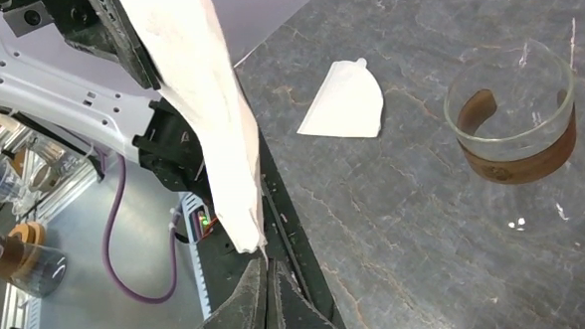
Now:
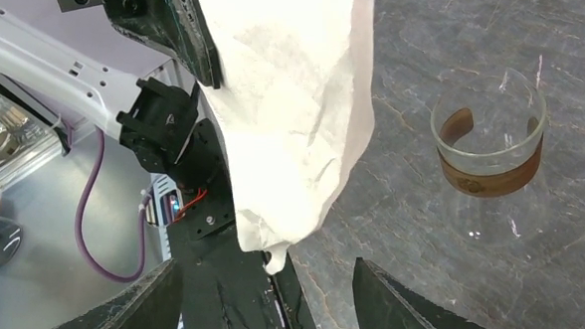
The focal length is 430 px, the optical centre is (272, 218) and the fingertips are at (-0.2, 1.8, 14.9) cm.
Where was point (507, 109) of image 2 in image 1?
[540, 83]
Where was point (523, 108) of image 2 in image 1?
[554, 80]
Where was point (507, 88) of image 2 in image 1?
[530, 61]
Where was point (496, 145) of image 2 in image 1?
[523, 125]
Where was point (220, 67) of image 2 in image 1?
[154, 66]
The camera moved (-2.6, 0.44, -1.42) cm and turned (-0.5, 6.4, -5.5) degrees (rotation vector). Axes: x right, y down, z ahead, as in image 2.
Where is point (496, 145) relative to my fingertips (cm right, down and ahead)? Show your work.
Match in image 1: (523, 125)
Lens distortion: small
Without the rotation = (523, 125) rotated by (0.5, -6.4, 5.5) degrees = (470, 147)
Disparity in x = 470 − 496 = -26 px
Pixels from centre = 470 − 272 = 198 px
Depth = (focal length × move right − pixels from centre × move ahead) ÷ disparity = (430 × (-2.6) − 198 × (-1.42)) ÷ (-26) = (-1118 − (-281.16)) ÷ (-26) = -836.84 ÷ (-26) = 32.2 cm
Right of the camera ≈ 16.9 cm
Down from the camera ≈ -5.5 cm
Offset = (right, down, depth) − fingertips = (16.9, -5.5, 32.2) − (-0.2, 1.8, 14.9) = (17.1, -7.3, 17.3) cm
Between the fingers? no
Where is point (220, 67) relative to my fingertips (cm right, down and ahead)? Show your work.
Match in image 1: (154, 66)
Lens distortion: small
Without the rotation = (154, 66) rotated by (0.5, -6.4, 5.5) degrees = (116, 43)
Disparity in x = 116 − 220 = -104 px
Pixels from centre = 116 − 272 = -156 px
Depth = (focal length × move right − pixels from centre × move ahead) ÷ disparity = (430 × (-2.6) − (-156) × (-1.42)) ÷ (-104) = (-1118 − 221.52) ÷ (-104) = -1339.52 ÷ (-104) = 12.9 cm
Right of the camera = (x − centre x) × depth ÷ focal length = (220 − 272) × 12.9 ÷ 430 = -1.6 cm
Down from the camera = (y − centre y) × depth ÷ focal length = (67 − 218) × 12.9 ÷ 430 = -4.5 cm
Offset = (right, down, depth) − fingertips = (-1.6, -4.5, 12.9) − (-0.2, 1.8, 14.9) = (-1.4, -6.3, -2.0) cm
Between the fingers? no
